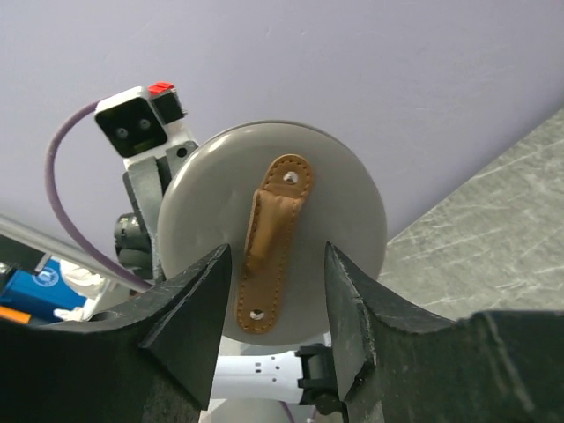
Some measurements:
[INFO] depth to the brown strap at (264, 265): 0.141 m
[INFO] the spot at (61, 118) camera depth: 0.557 m
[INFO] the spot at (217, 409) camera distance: 0.894 m
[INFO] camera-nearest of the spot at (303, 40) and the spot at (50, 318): The spot at (303, 40)
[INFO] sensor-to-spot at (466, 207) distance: 0.640 m
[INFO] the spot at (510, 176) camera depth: 0.604 m
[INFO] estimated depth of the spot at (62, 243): 0.679 m
